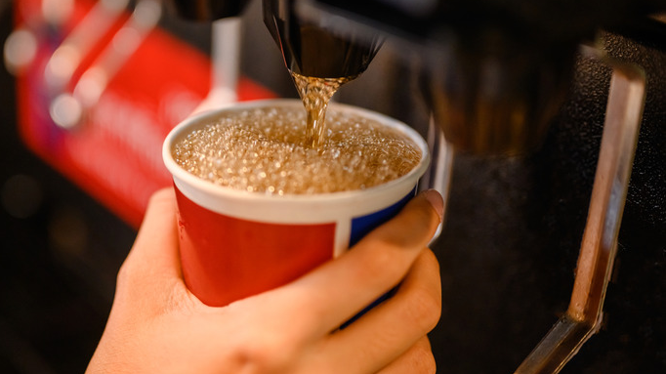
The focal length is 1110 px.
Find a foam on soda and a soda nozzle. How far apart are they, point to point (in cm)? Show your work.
Foam on soda: at (290, 153), depth ≈ 39.2 cm
Soda nozzle: at (315, 40), depth ≈ 36.1 cm
Difference across the image ≈ 3.7 cm
Depth difference = 39.2 - 36.1 = 3.1 cm
Total distance = √(difference across the image² + depth difference²) = √(3.7² + 3.1²) = 4.8 cm
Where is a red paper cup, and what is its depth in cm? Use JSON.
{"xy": [272, 223], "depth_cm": 36.2}
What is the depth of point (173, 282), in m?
0.408
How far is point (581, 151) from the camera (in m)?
0.433
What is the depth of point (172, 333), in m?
0.384
